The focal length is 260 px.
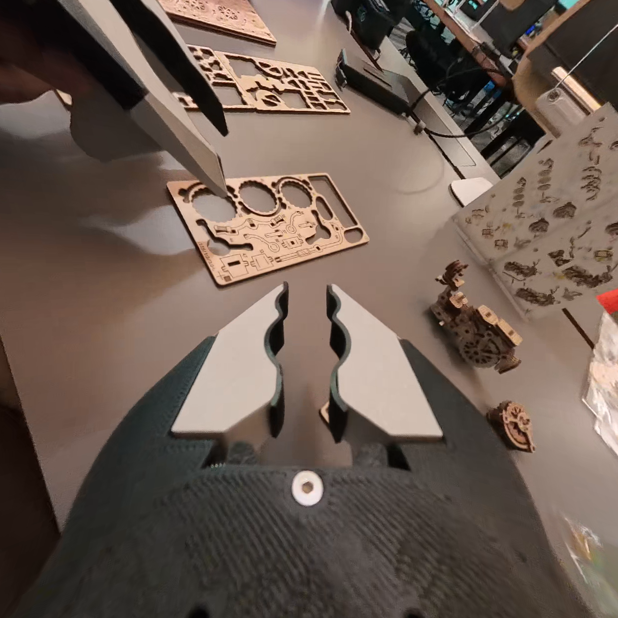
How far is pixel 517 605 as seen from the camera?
0.038 meters

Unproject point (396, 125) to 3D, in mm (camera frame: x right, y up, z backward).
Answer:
(145, 305, -432)

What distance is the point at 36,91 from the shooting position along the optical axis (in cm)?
13.9

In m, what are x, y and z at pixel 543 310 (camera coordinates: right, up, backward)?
(0.297, -0.002, -0.329)

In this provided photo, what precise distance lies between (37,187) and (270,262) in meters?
0.146

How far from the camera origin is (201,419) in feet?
0.217

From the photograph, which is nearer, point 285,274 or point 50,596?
point 50,596

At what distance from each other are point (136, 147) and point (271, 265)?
0.346 feet

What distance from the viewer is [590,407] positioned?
0.320 m

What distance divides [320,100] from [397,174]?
0.141 meters

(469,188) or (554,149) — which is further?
(469,188)

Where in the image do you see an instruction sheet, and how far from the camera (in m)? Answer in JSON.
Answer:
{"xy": [551, 227], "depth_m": 0.308}

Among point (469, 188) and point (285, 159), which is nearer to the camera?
point (285, 159)

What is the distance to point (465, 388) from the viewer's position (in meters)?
0.242

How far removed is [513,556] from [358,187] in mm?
323

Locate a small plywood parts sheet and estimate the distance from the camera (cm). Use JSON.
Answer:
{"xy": [337, 241], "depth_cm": 25.0}

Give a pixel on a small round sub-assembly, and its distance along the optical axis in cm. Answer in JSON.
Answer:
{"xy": [511, 424], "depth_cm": 22.6}

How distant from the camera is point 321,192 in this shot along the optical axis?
0.273 metres

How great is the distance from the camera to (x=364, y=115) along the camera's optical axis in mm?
396

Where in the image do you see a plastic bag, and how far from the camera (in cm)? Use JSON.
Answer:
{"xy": [605, 368], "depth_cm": 38.4}

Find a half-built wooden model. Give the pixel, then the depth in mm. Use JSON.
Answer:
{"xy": [474, 334], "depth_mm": 237}

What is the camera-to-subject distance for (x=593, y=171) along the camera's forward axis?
0.901ft
